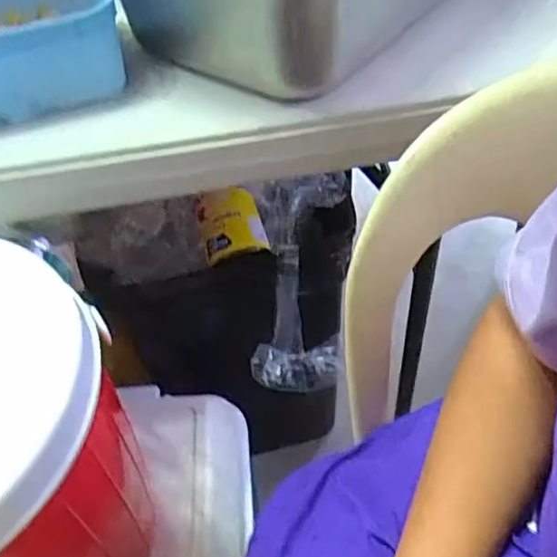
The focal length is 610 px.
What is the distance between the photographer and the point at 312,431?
40.17 inches

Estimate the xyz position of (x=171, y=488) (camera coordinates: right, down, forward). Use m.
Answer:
(-0.114, 0.224, 0.638)

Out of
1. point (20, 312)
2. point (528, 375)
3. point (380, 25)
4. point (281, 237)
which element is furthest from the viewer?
point (281, 237)

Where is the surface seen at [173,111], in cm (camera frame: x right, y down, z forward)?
(-7.9, -12.4, 46.5)

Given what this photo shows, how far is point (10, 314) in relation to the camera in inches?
16.24

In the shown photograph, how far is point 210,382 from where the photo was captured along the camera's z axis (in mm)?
802

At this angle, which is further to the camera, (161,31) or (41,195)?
(161,31)

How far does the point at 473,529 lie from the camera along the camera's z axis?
360 millimetres

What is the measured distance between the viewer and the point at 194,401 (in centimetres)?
69.9

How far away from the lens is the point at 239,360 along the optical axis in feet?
2.58

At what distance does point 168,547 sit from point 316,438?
1.601 ft

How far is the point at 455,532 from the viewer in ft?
1.19

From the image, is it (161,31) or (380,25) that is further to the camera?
(380,25)

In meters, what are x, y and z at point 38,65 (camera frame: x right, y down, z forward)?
(-0.174, -0.154, 0.452)

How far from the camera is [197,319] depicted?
2.391 feet

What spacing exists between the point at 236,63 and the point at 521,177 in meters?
0.23

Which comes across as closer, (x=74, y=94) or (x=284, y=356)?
(x=74, y=94)

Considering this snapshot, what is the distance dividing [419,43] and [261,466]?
721 mm

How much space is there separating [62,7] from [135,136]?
226mm

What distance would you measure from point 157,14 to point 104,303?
33.1 centimetres

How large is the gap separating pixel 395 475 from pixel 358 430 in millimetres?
54

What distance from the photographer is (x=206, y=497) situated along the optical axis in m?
0.63

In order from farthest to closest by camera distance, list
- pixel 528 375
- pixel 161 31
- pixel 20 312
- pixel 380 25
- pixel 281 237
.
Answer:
pixel 281 237
pixel 380 25
pixel 161 31
pixel 20 312
pixel 528 375
